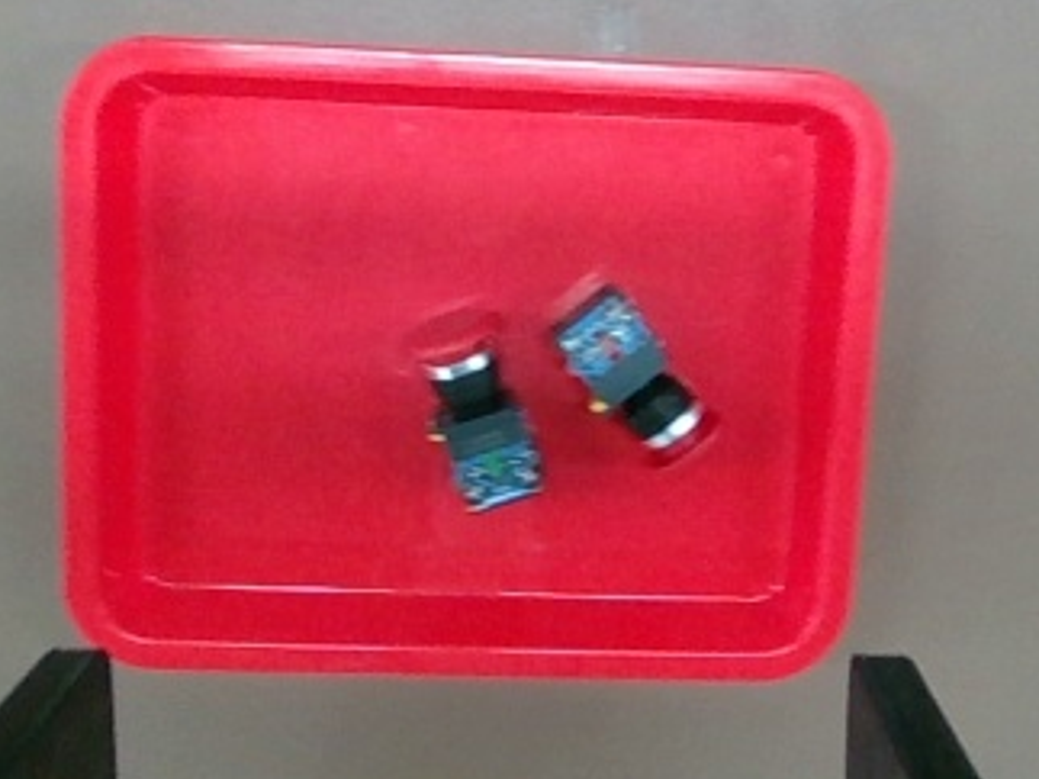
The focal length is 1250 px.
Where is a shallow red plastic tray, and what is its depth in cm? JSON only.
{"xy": [284, 210], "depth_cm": 52.6}
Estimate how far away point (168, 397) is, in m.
0.54
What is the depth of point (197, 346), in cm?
53.2
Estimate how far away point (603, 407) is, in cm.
52.4
